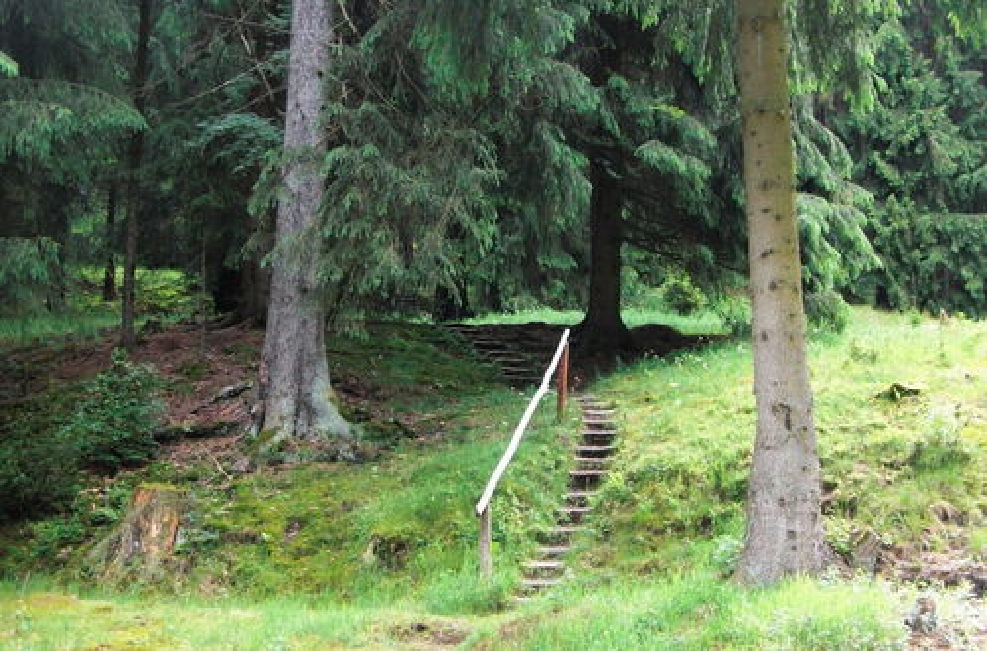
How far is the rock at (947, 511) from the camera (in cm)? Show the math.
Endpoints: (931, 505), (966, 523)
Actual span ≈ 33.8 cm
Apparent span = √((966 - 931)² + (523 - 505)²) = 39 px
Focal length ≈ 980 px
Distance from the camera = focal length × actual span / apparent span = 980 × 33.8 / 39 = 849.3 cm
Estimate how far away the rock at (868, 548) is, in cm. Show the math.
Endpoints: (867, 528), (867, 573)
Actual span ≈ 34.6 cm
Apparent span = 573 - 528 = 45 px
Distance from the camera = focal length × actual span / apparent span = 980 × 34.6 / 45 = 753.5 cm
